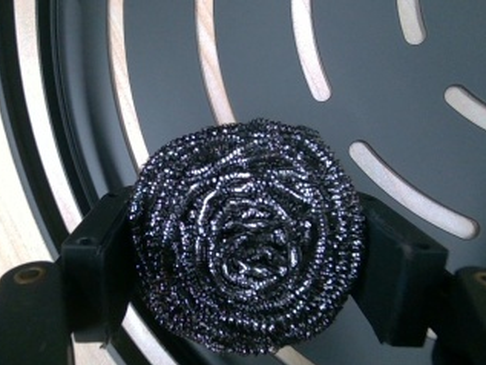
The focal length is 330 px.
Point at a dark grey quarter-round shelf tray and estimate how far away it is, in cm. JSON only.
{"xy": [387, 111], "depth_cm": 13.1}
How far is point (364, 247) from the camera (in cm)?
6.9
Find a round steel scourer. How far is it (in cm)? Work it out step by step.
Location: (247, 218)
Edges: (138, 257), (362, 218)
Size in the image = √((362 − 138)² + (257 − 218)²) = 227 px
True size ≈ 4.6 cm
Distance from the camera = focal length × true size / size in the image = 330 × 4.6 / 227 = 6.7 cm
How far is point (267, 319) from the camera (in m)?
0.066
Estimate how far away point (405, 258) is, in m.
0.064
